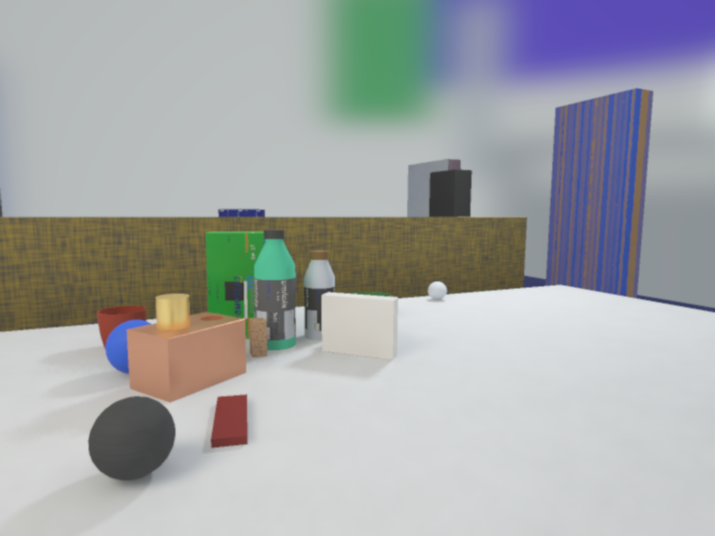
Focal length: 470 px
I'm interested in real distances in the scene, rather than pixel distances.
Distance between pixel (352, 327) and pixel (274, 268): 13.8 centimeters
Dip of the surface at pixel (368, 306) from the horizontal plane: 90°
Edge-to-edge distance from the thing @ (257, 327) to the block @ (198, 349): 4.8 centimeters
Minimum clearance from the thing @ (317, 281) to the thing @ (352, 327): 4.2 centimeters
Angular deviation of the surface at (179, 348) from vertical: 0°
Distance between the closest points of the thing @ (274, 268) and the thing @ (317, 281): 2.6 centimeters
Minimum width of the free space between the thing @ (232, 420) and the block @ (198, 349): 4.4 centimeters
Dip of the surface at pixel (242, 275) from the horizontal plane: 90°
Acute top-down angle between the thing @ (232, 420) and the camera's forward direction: 13°
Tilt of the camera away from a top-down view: 83°
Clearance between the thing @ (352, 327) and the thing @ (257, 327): 7.9 centimeters
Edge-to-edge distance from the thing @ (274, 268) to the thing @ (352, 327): 5.0 centimeters
